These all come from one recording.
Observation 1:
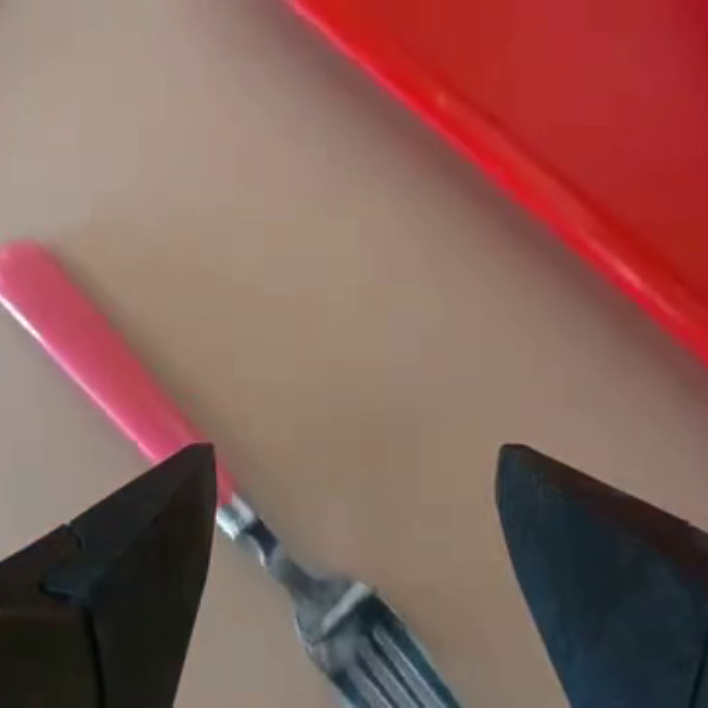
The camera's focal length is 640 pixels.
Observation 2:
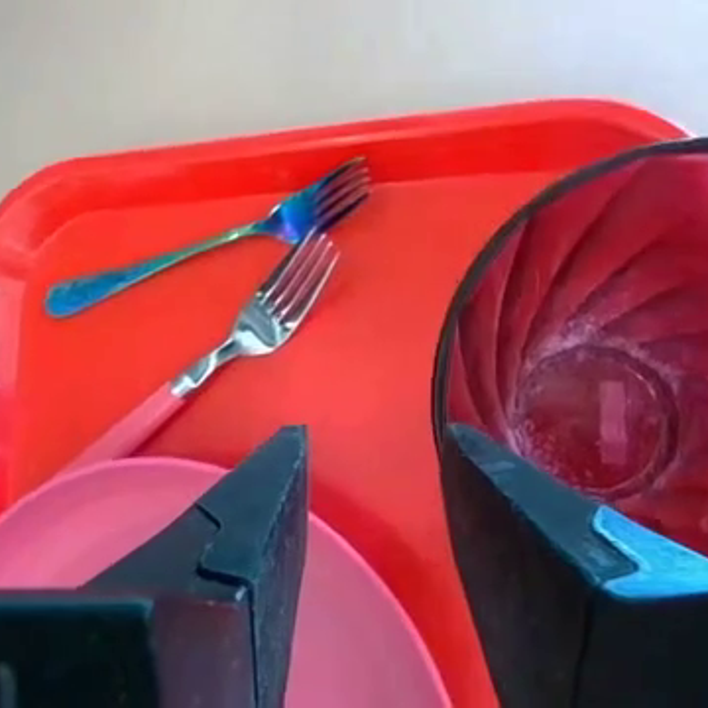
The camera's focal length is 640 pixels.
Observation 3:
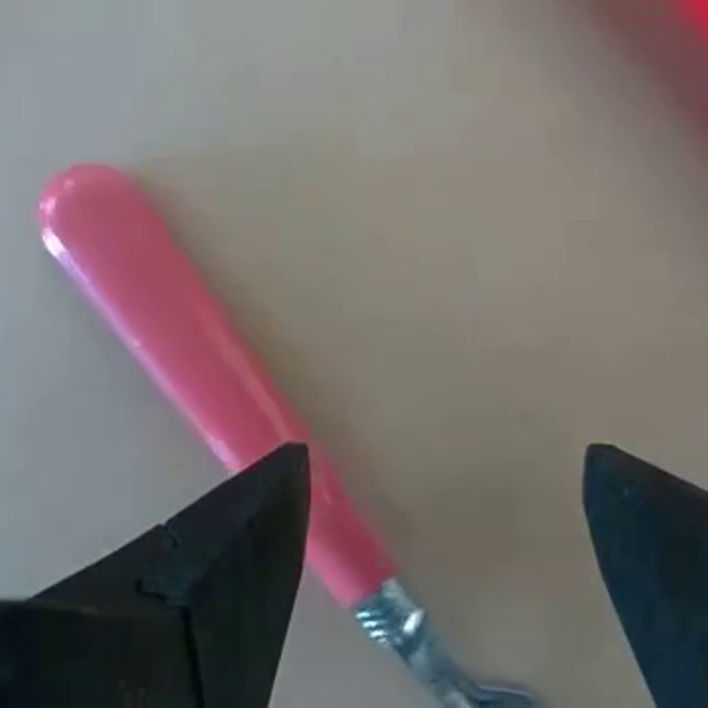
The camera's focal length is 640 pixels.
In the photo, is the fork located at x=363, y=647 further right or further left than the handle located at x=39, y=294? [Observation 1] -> right
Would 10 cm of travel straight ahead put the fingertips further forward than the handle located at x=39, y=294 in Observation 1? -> yes
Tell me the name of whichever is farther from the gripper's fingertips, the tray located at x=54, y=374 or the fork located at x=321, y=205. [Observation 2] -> the tray
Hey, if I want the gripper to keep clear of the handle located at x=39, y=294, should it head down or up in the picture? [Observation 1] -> down
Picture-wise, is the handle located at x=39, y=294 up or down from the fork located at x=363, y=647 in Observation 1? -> up
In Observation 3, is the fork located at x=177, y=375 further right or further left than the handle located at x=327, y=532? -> left
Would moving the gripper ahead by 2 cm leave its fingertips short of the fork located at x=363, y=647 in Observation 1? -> yes
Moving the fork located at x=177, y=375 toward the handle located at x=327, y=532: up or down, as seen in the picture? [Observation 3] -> down
